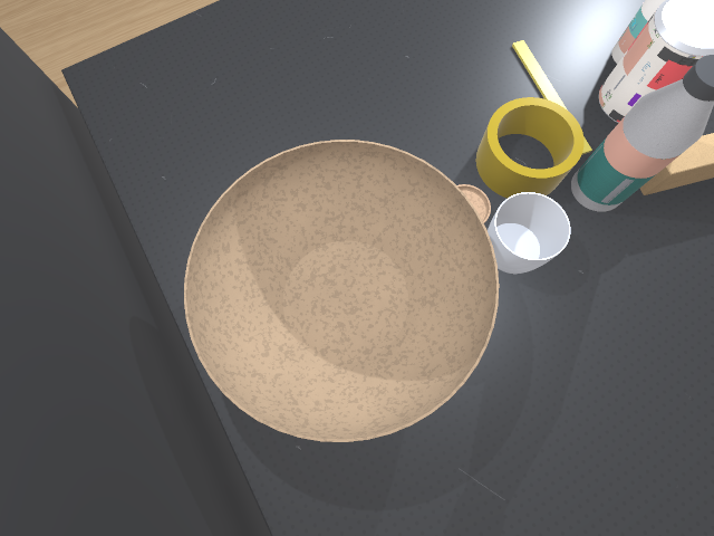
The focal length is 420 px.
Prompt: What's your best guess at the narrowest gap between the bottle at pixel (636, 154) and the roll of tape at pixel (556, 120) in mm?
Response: 11

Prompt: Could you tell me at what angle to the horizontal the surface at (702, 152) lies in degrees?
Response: 0

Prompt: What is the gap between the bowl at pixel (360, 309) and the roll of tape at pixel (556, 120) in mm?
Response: 79

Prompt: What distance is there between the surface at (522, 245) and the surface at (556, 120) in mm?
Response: 136

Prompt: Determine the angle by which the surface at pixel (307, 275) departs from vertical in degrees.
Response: 90

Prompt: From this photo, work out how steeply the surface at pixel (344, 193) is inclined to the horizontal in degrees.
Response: 46

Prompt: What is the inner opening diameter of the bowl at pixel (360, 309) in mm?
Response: 251

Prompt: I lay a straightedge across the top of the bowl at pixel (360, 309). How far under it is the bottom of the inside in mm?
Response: 84

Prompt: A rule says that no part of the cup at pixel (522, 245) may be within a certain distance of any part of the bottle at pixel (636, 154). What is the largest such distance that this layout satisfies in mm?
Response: 59

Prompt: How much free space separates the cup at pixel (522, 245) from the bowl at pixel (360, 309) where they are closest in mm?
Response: 26

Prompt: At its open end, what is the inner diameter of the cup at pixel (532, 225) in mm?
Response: 65

